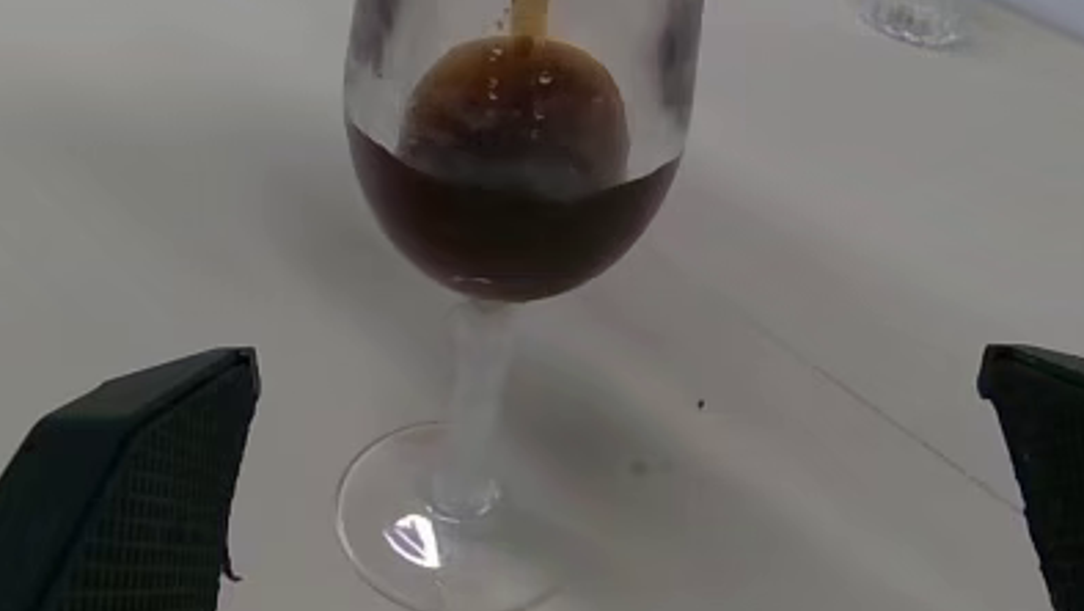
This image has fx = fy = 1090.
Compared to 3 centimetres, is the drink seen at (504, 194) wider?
Yep.
